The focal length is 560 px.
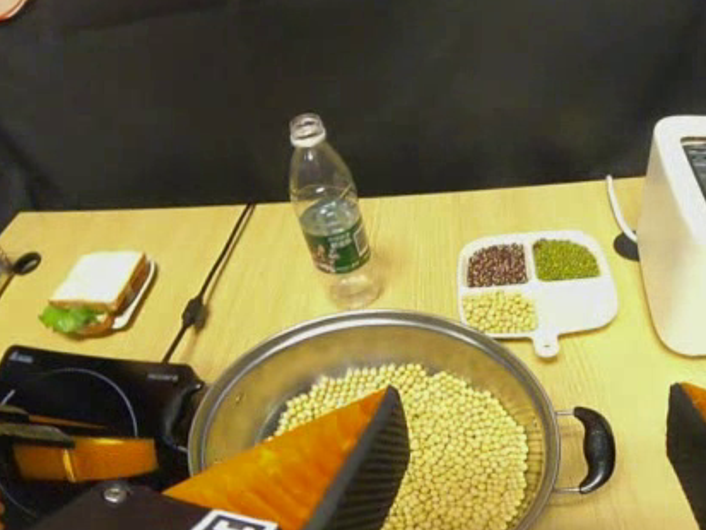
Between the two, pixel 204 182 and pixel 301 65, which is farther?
pixel 204 182

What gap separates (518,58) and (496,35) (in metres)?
0.049

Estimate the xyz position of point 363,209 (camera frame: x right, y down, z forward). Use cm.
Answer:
(1.4, -8.7, 76.4)

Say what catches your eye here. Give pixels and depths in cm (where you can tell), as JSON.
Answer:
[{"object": "pot", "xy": [238, 397], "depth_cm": 42.5}, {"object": "cooktop", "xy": [93, 388]}]

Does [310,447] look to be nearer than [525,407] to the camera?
Yes

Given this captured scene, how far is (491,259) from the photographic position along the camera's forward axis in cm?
59.0

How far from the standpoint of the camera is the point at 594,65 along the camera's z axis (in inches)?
24.71

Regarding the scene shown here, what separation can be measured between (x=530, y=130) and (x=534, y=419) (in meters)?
0.513

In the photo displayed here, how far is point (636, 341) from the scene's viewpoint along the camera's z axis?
453 mm

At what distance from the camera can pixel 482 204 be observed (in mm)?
702

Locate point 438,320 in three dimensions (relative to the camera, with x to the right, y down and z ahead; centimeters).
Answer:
(6.7, 5.1, 43.8)

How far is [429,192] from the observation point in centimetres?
83.7

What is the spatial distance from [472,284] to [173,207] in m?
0.596

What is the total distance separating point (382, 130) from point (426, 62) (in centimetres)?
13.5

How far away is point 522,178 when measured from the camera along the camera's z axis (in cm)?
79.3

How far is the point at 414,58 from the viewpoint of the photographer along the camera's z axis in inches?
26.10

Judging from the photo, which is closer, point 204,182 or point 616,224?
point 616,224

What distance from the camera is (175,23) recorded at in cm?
65.8
